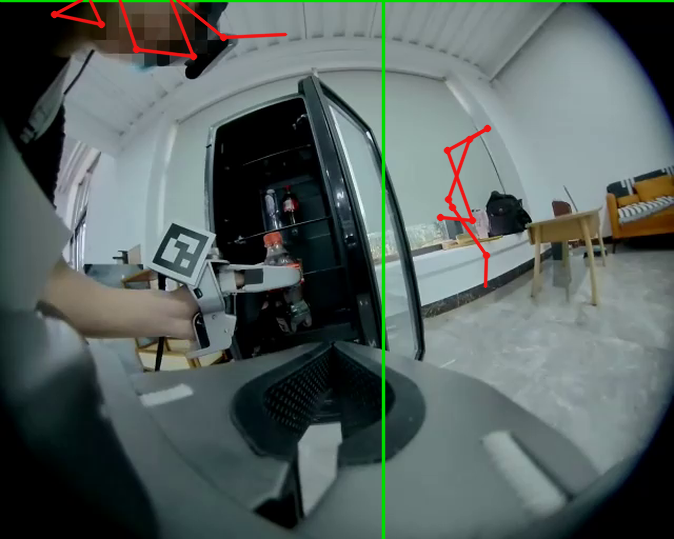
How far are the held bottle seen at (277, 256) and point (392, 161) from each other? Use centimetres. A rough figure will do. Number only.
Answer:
130
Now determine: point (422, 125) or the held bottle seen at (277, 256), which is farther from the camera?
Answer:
point (422, 125)
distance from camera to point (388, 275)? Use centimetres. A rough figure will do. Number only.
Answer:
48
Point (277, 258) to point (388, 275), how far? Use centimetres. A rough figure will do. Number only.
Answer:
35
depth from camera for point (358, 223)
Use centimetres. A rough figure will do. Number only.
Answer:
32
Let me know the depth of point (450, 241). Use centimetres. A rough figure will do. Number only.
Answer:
114
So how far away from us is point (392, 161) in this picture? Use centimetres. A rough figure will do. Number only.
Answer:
110
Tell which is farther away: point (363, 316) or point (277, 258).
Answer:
point (363, 316)
